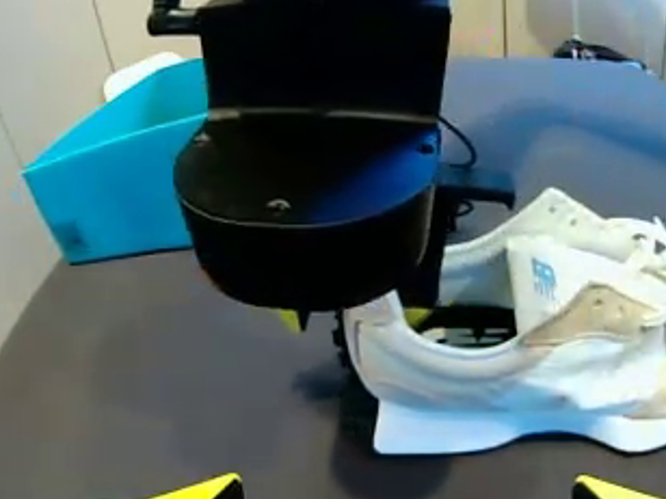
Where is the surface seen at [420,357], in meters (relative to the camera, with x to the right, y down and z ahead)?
(0.040, 0.049, 0.202)

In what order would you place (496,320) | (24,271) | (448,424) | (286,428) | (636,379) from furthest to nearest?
(24,271) > (286,428) > (496,320) > (448,424) > (636,379)

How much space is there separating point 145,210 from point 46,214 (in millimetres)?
149

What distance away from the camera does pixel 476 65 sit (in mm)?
858

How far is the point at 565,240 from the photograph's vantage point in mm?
223

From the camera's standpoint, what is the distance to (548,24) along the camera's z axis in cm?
187.9

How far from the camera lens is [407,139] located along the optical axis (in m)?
0.116

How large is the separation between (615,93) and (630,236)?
62.5 centimetres

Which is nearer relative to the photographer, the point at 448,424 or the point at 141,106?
the point at 448,424

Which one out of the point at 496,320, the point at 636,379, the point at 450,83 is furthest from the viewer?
the point at 450,83

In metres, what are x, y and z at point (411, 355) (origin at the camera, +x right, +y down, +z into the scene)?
(0.036, 0.048, 0.204)

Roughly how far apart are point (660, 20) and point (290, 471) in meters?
2.354

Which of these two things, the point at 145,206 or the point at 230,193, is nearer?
the point at 230,193

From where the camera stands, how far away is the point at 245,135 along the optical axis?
121 millimetres

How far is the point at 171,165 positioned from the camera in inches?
16.51

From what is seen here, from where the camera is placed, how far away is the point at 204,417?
0.979ft

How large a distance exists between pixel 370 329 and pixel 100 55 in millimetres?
2517

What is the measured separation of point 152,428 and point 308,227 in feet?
0.902

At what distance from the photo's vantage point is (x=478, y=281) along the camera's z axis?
25.8 cm

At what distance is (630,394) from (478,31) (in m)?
2.302

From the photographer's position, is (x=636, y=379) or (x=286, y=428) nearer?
(x=636, y=379)

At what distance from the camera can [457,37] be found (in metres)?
2.133

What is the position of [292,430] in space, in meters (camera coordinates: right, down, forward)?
(-0.028, 0.115, 0.277)
